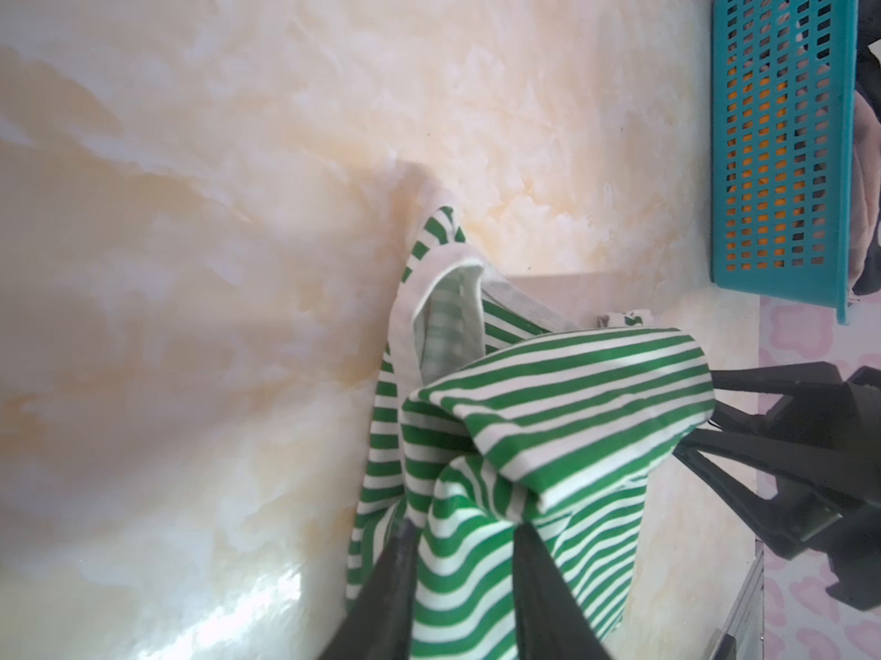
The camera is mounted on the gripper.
Toward the pale pink garment at 868,141: does the striped cloth at 533,434 go closer to the camera or farther from the camera? Format: JSON
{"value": "farther"}
Could you check whether the gripper is right or left of the striped cloth at 533,434 in this image? Format: JSON
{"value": "left"}
With the striped cloth at 533,434 as the goal, is the required motion of the pale pink garment at 868,141 to the left or to the right in the image? Format: JSON
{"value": "left"}
With respect to the picture, does the pale pink garment at 868,141 head down or up to reach the striped cloth at 533,434? Format: JSON
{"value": "down"}
